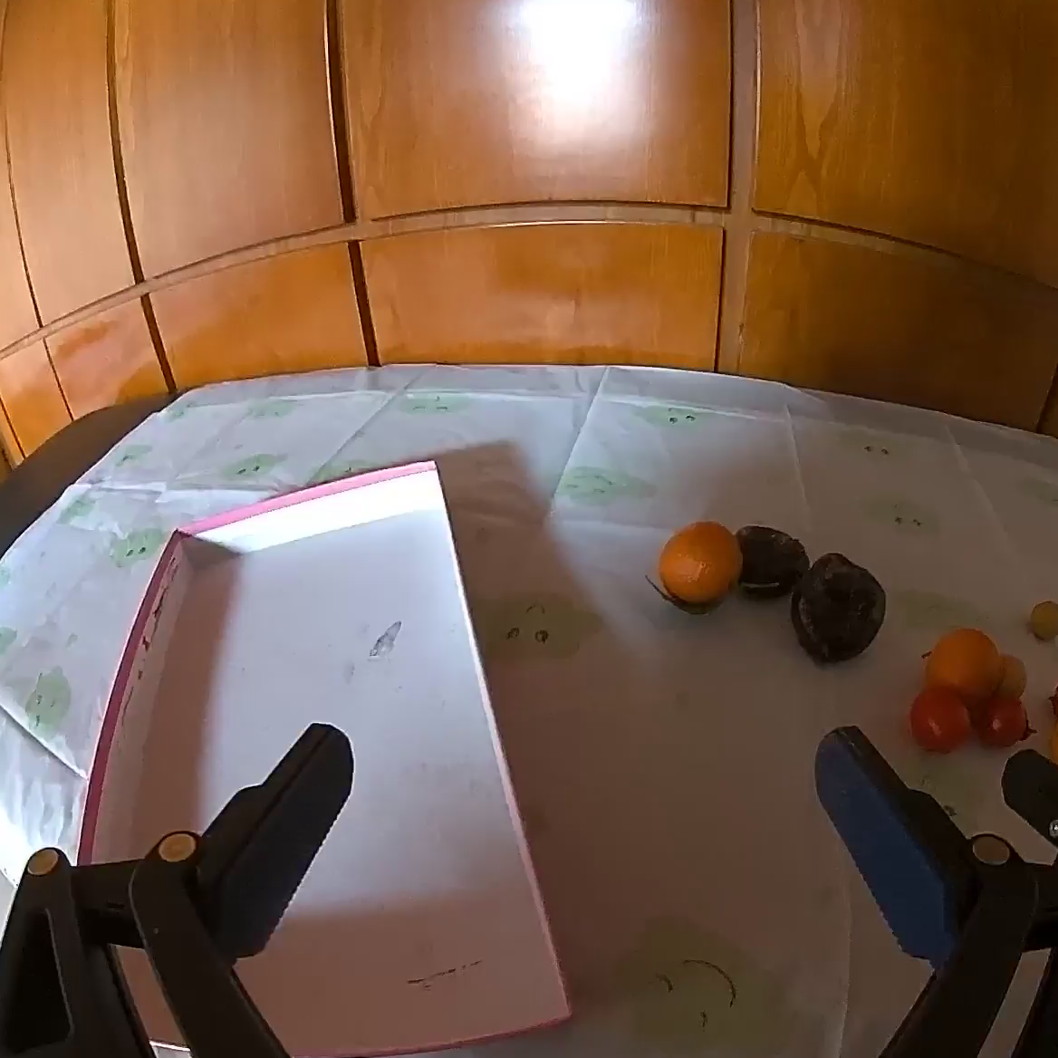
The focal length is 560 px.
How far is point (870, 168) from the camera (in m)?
0.35
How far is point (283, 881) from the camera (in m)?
0.07
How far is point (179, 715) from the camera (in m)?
0.22
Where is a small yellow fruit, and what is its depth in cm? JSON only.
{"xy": [1047, 620], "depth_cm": 24.6}
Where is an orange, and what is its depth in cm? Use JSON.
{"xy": [700, 563], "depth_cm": 25.2}
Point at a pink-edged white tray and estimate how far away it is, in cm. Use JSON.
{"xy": [317, 604], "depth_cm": 27.4}
